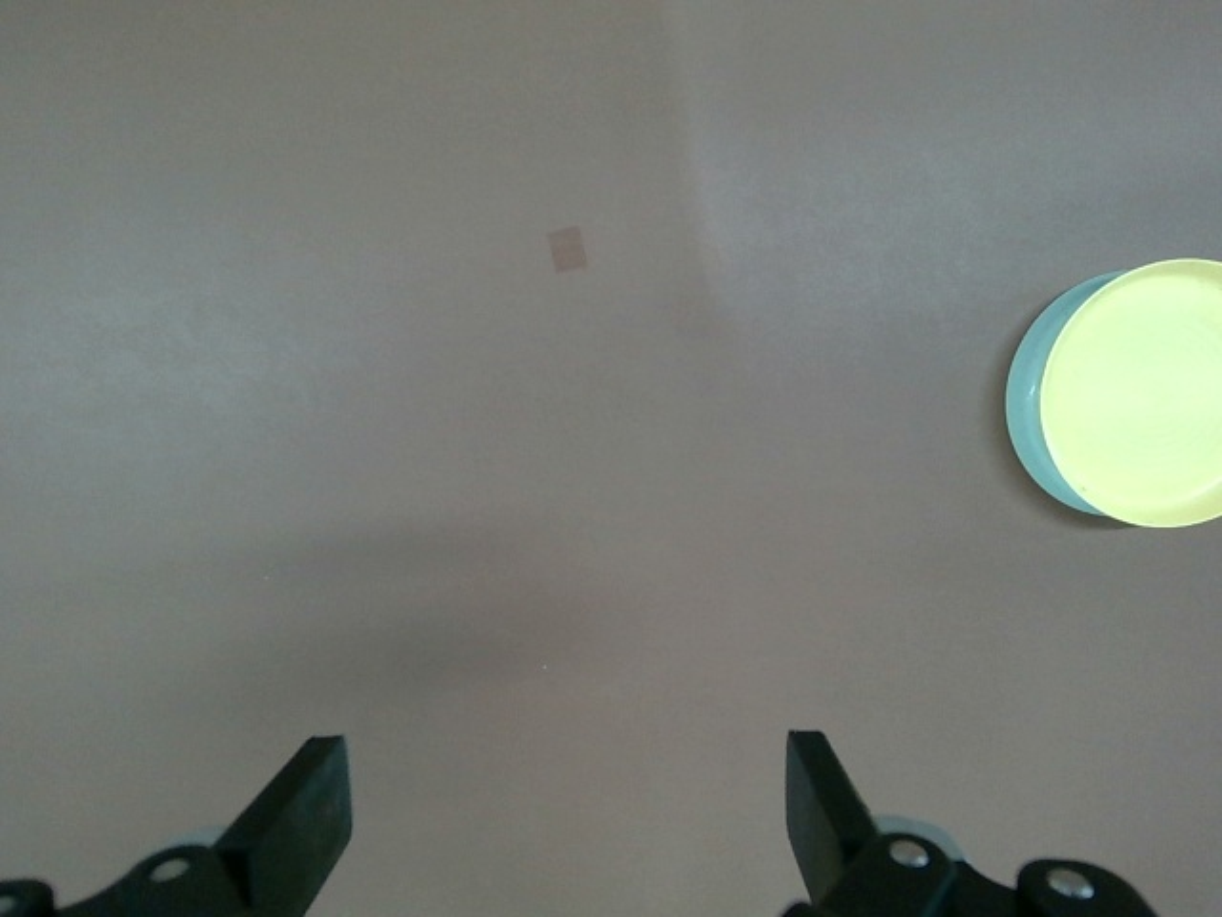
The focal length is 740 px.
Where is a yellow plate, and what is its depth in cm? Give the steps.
Position in the image: (1131, 390)
Edge pixels: (1131, 272), (1131, 522)
Apparent size = 522 - 272 = 250 px
Actual size ≈ 17.7 cm
Depth = focal length * actual size / apparent size = 740 * 17.7 / 250 = 52.4 cm
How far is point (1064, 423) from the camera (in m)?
0.532
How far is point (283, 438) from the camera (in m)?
0.561
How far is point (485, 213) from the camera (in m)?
0.537
